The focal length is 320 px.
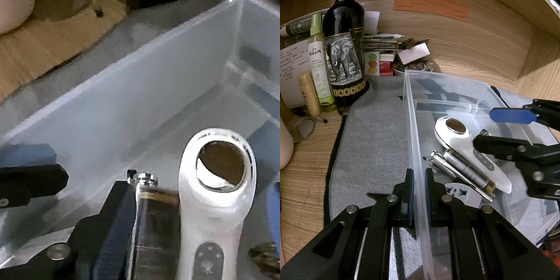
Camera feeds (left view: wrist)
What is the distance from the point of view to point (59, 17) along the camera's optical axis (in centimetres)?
33.6

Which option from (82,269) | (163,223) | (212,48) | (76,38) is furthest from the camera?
(76,38)

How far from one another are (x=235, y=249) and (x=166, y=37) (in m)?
0.119

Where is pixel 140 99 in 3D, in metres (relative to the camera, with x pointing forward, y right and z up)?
(0.191, 0.000, 0.024)

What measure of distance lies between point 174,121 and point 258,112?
0.207 feet

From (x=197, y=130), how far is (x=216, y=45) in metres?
0.061

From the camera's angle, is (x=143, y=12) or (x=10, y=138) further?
(x=143, y=12)

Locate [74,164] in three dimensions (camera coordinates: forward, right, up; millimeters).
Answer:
(188, -39, -14)

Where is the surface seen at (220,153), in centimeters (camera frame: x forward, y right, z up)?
(16.8, 4.3, -0.7)

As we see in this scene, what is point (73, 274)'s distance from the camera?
79 millimetres

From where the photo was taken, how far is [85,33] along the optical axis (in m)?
0.315

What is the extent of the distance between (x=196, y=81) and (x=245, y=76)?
0.043 metres

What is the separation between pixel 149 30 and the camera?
0.273m

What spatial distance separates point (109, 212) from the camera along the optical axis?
10.4 cm

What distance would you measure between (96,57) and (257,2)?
0.145 metres

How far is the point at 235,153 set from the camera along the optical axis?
168 mm

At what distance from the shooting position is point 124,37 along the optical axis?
0.899 ft

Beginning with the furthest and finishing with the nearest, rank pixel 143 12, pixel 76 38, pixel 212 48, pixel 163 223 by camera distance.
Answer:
pixel 76 38 → pixel 143 12 → pixel 212 48 → pixel 163 223

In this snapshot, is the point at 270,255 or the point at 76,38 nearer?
the point at 270,255

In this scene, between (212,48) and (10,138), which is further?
(212,48)

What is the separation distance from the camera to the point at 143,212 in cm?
16.9

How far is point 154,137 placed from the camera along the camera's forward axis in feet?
0.727

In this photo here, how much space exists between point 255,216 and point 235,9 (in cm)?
13.5
